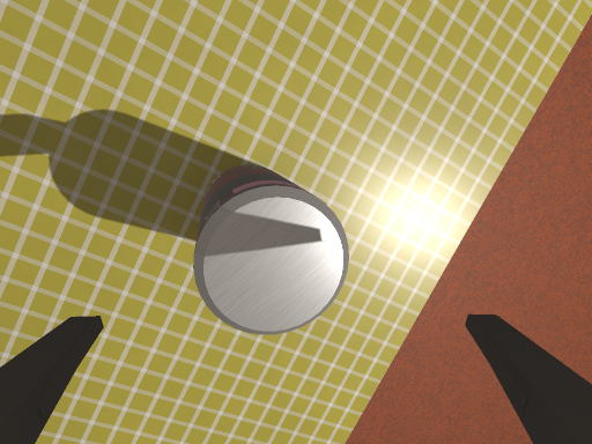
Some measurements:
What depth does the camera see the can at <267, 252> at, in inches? It's 5.6 in away.
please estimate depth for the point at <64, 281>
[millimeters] It's about 245 mm away.
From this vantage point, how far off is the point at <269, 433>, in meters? Estimated at 0.310 m.
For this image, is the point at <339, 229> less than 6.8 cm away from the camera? No.
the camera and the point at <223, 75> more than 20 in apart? No.
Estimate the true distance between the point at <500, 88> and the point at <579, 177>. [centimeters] Approximately 133.9 cm.
